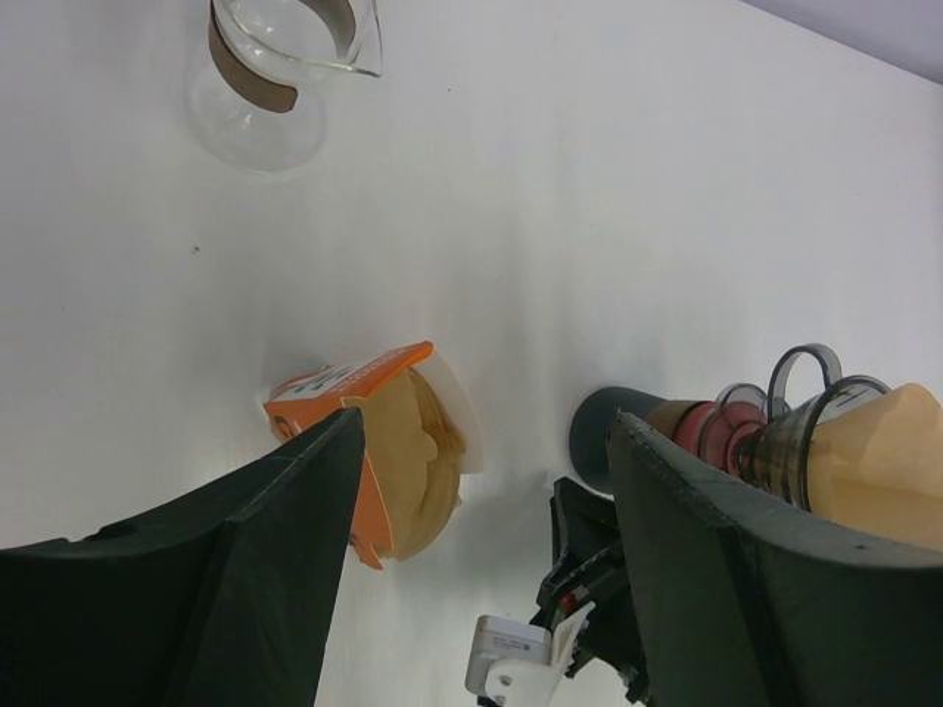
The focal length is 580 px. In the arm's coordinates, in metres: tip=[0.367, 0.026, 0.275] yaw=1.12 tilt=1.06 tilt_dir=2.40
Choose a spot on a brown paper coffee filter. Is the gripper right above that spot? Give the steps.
Brown paper coffee filter: pixel (875, 457)
Spot straight below the gripper: (307, 426)
Error right in the picture ≈ 0.233 m
Error up in the picture ≈ -0.015 m
Picture right, in the arm's axes = (cos(yaw), sin(yaw)) = (cos(1.12), sin(1.12)) = (0.436, 0.900)
Picture up, in the arm's axes = (-sin(yaw), cos(yaw)) = (-0.900, 0.436)
Move = error right × picture right + error up × picture up = 0.233 × (0.436, 0.900) + (-0.015) × (-0.900, 0.436) = (0.115, 0.203) m
Goal = tip + move = (0.367, 0.026) + (0.115, 0.203) = (0.482, 0.229) m
Length of the move = √(0.115² + 0.203²) = 0.233 m
Lined up (within 0.02 m)? 0.233 ≥ 0.02, so no
